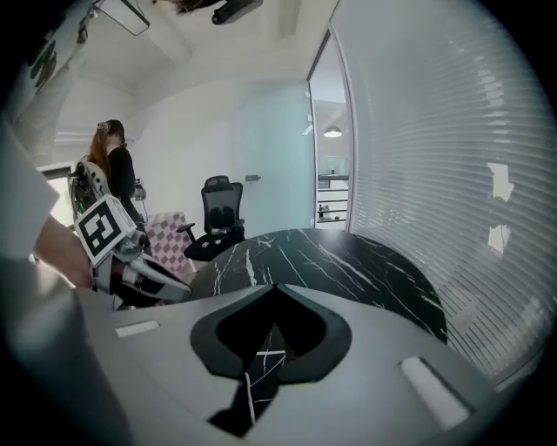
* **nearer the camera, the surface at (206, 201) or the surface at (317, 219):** the surface at (206, 201)
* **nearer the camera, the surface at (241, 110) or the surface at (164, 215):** the surface at (164, 215)
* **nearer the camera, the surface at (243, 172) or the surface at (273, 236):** the surface at (273, 236)
